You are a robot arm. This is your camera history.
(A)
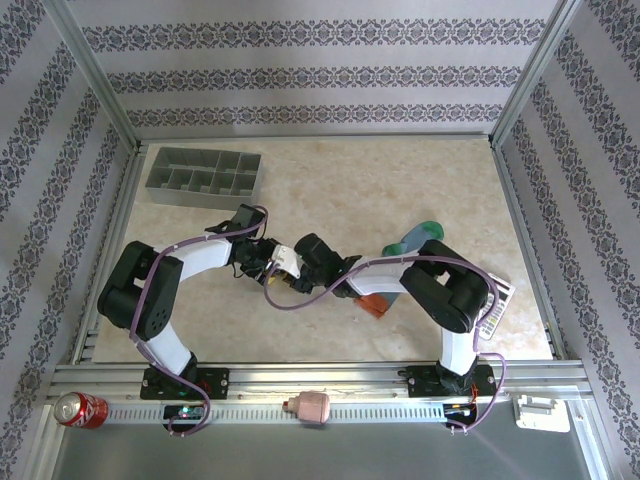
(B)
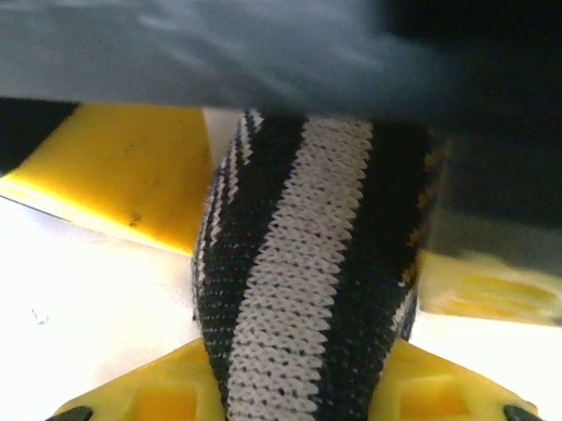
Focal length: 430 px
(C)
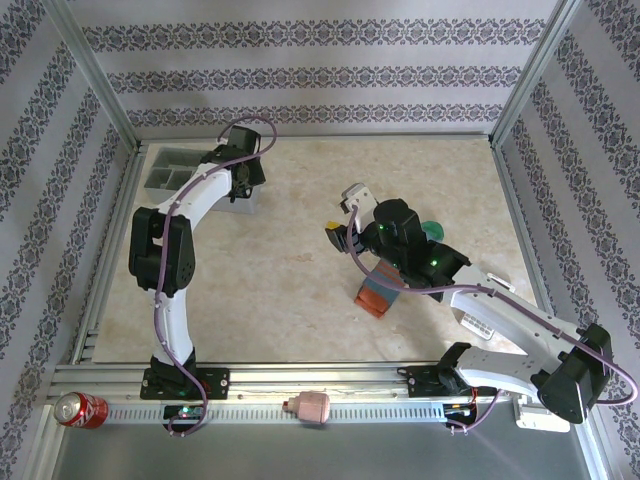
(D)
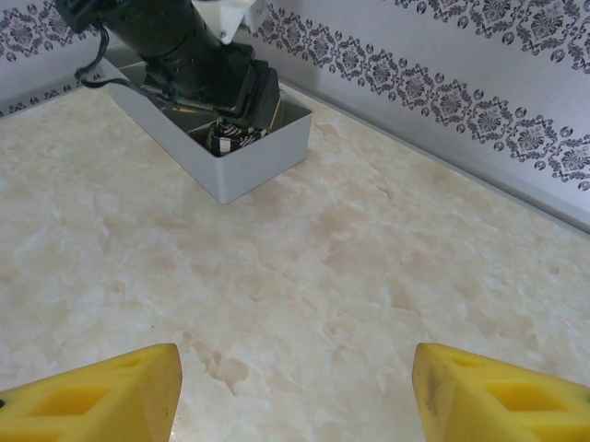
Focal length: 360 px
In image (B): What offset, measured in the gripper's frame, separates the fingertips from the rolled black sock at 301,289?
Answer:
It needs 0.2 cm right, 3.4 cm up and 2.0 cm back.
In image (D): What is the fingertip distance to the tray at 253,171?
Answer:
38.3 cm from the fingertips.
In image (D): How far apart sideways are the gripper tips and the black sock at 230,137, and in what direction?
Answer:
7.2 cm left to line up with the black sock at 230,137.
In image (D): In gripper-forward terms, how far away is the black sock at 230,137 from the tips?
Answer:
Roughly 34.3 cm ahead of the tips.
